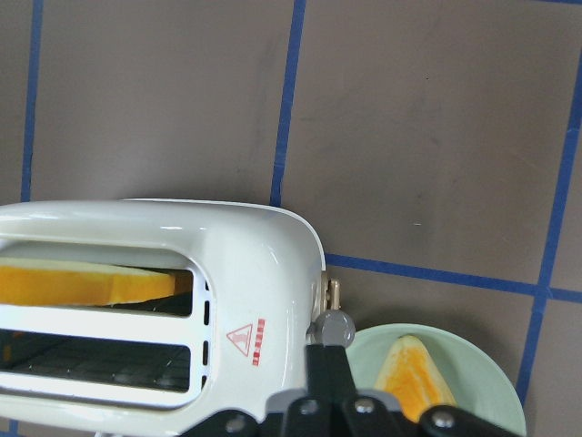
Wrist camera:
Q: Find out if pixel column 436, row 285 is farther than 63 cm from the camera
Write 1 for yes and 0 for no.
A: 0
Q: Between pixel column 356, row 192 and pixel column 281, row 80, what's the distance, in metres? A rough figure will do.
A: About 0.12 m, straight-line.
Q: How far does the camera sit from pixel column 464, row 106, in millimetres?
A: About 353 mm from the camera.
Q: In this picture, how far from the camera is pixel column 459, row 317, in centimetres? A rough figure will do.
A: Roughly 37 cm from the viewpoint.
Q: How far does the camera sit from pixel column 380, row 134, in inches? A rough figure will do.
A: Roughly 14 in from the viewpoint.
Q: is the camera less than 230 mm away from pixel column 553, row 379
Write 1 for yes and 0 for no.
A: 0
